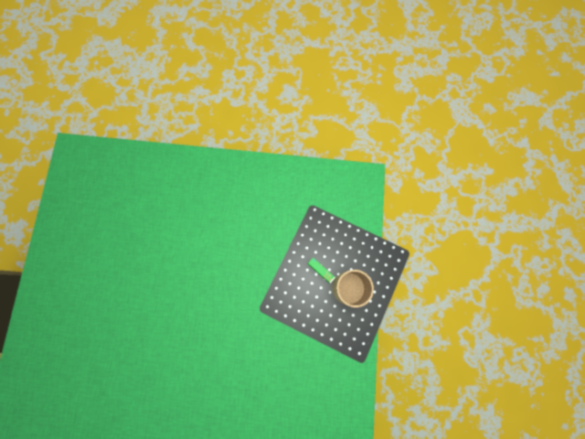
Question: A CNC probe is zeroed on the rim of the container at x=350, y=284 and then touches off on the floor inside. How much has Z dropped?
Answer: 8.8 cm

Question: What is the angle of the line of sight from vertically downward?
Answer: 11°

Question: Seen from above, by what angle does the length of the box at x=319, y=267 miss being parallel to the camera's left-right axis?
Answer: 42°

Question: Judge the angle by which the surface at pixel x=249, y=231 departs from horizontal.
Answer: 0°

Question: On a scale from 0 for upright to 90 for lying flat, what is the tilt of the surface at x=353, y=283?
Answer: 90°

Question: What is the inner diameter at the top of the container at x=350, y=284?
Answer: 8.5 cm

